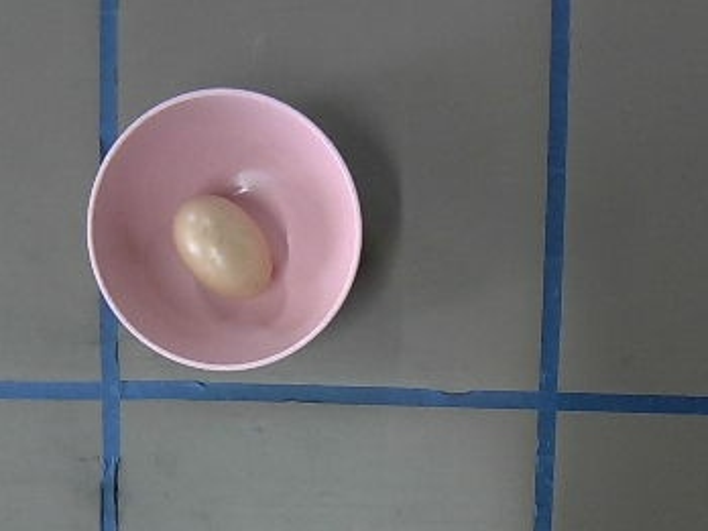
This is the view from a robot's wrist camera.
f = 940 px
- Centered and lined up on top of the egg at (220, 243), would the pink bowl at (232, 143) extend past both ends of it?
= yes
- If the egg at (220, 243) were slid sideways to the farther side edge of the photo, which edge would it reach, right or left?
= right
- If the image were flipped top to bottom before planning, on which side, right or left, would the egg at (220, 243) appear?
= left
- Which would leave more of the scene visible when the robot holds it up to its camera, the pink bowl at (232, 143) or the egg at (220, 243)?
= the egg
